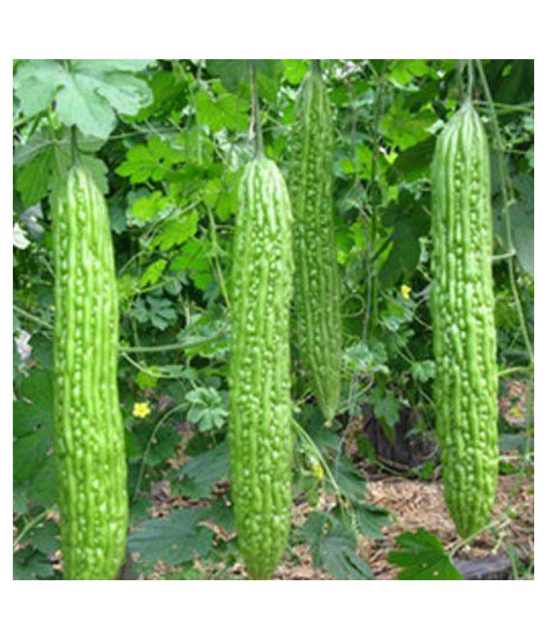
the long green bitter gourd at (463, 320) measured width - 4.5 cm
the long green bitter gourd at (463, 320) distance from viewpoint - 109.5 cm
